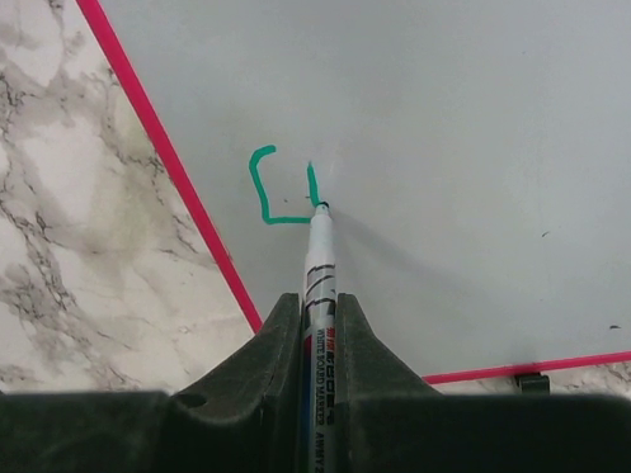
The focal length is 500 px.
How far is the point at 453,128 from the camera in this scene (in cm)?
16.4

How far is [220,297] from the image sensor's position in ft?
1.00

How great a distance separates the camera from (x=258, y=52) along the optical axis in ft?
0.51

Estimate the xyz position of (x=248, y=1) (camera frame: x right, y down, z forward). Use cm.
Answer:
(-1.9, -6.8, 14.5)

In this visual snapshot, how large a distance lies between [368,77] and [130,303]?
0.759 ft

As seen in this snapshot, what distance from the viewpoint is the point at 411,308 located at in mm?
217

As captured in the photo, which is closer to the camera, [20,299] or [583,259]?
[583,259]

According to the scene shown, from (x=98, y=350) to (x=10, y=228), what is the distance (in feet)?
0.36

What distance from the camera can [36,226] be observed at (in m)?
0.35

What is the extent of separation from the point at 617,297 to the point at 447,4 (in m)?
0.14

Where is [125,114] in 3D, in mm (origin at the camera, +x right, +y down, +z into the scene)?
(-127, -82, 341)

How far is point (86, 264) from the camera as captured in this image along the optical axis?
0.33 metres

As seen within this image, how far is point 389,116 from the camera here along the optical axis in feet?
0.54

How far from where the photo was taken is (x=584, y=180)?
0.17 metres

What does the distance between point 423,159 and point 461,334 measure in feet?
0.31

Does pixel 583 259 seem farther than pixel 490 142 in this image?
Yes

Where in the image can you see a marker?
(318,258)

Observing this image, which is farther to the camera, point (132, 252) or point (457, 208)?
point (132, 252)
